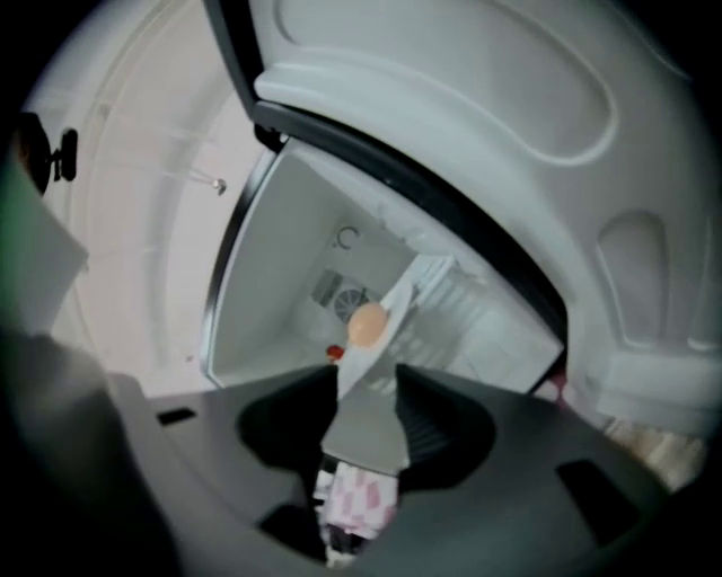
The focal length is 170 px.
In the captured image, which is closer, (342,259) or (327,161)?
(327,161)

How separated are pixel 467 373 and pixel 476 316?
5.19 inches

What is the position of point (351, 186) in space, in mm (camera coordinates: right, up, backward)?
(-13, 95, -153)

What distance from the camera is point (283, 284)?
1.011ft

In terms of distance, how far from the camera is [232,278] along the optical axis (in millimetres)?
176

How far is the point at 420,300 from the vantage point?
6.47 inches

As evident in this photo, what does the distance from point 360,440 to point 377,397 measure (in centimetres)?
13.0

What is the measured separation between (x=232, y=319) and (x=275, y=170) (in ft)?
0.694

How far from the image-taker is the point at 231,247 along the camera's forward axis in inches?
6.33

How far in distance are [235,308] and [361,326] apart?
0.190 meters

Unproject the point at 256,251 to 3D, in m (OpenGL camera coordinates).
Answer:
(-0.134, 0.039, -0.190)

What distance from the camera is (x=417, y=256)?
31.0cm

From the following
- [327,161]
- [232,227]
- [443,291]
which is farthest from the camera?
[443,291]

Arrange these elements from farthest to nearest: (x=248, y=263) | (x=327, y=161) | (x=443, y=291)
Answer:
(x=443, y=291) > (x=248, y=263) > (x=327, y=161)

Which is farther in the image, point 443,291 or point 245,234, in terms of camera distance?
point 443,291

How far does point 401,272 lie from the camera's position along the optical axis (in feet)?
1.157

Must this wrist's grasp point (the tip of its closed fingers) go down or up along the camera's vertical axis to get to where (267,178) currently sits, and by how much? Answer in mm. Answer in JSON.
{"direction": "up", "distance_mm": 158}

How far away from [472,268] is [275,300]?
32.9 centimetres

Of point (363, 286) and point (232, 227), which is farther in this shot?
point (363, 286)

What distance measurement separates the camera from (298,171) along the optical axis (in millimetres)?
159

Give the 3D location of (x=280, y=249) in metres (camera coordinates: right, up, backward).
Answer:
(-0.123, 0.050, -0.233)

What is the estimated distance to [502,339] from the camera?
0.251 metres

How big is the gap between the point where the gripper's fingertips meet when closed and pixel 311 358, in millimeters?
346

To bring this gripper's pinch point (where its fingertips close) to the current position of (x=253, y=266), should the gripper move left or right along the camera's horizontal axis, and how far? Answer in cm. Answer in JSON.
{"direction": "left", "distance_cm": 13.9}

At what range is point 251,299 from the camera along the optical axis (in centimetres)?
23.3

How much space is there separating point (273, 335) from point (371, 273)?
0.286 m

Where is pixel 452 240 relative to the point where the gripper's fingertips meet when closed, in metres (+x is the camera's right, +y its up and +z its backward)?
(0.083, 0.090, -0.029)
